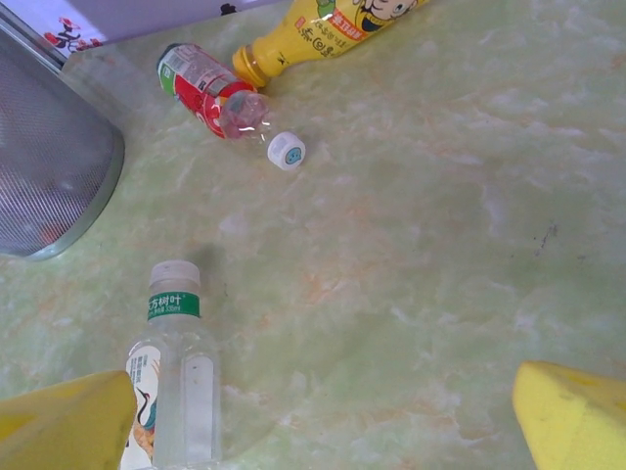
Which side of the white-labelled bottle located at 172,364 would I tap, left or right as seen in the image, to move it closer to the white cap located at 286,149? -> Left.
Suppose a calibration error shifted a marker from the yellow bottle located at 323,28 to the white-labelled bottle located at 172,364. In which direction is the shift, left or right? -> Left.
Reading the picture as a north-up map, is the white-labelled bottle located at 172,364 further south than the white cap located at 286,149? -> Yes.
